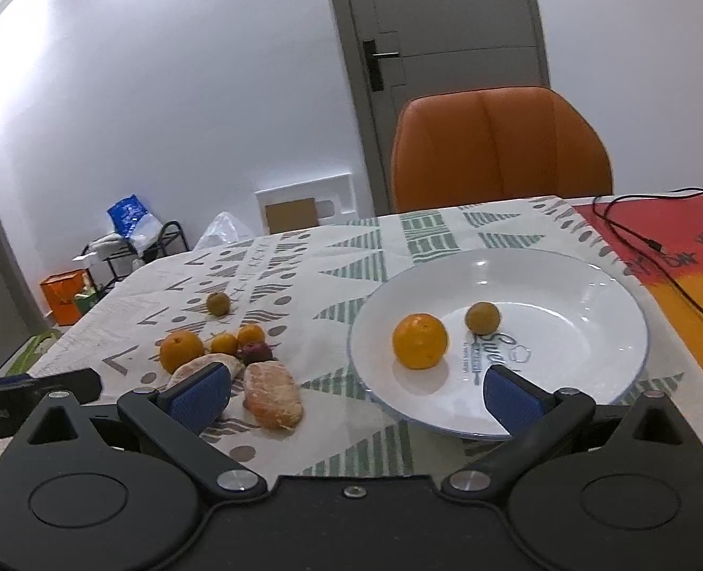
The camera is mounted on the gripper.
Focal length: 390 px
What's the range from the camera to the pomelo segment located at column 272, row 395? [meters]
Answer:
In camera coordinates, the pomelo segment located at column 272, row 395 has a depth of 0.263 m.
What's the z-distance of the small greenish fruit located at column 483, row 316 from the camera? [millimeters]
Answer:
Seen from the camera, the small greenish fruit located at column 483, row 316 lies at a depth of 279 mm.
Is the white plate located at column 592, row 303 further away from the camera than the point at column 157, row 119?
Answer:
No
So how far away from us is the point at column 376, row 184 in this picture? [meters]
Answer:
The range from the camera to the point at column 376, row 184 is 1.725 m.
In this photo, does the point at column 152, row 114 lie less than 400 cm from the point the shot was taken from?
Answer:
Yes
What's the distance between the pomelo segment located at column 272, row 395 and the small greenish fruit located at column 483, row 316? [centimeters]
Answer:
The actual distance between the pomelo segment located at column 272, row 395 and the small greenish fruit located at column 483, row 316 is close to 16.1 cm.
